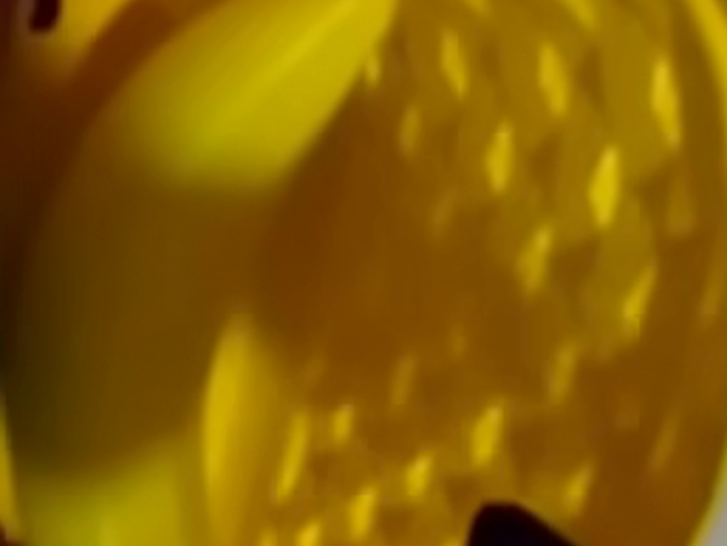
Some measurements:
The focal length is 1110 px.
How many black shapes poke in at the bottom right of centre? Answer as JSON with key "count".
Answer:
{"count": 1}
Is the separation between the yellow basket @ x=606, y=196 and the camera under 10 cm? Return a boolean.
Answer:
false
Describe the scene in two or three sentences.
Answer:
This is a blurry close-up filled almost entirely with yellow and amber tones. A curved surface with rows of small bright elongated spots, like a perforated basket, takes up the right side, and smooth, glossy yellow shapes are on the left. Small dark shapes show at the top left corner and the bottom edge.
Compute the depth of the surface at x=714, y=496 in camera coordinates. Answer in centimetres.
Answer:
Looks like 14.7 cm.
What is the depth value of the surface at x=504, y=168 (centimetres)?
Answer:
The surface at x=504, y=168 sits about 17.8 cm away.
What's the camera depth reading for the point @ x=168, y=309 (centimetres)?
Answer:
About 19.2 cm from the camera.
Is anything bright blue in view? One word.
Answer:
No
